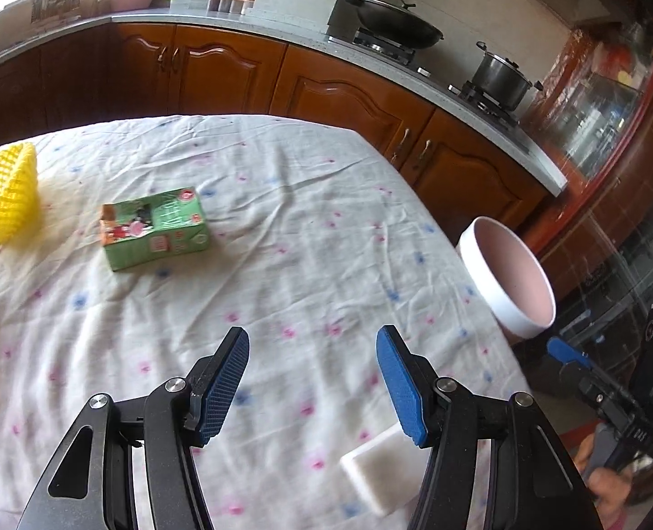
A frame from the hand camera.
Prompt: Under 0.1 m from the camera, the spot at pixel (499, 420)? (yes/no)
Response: yes

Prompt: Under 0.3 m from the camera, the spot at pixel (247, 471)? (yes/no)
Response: yes

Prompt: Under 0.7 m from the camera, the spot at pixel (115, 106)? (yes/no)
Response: no

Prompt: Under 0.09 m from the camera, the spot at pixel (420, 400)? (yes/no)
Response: yes

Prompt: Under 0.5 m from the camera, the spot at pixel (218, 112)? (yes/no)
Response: no

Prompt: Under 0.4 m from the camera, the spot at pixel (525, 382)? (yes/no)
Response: yes

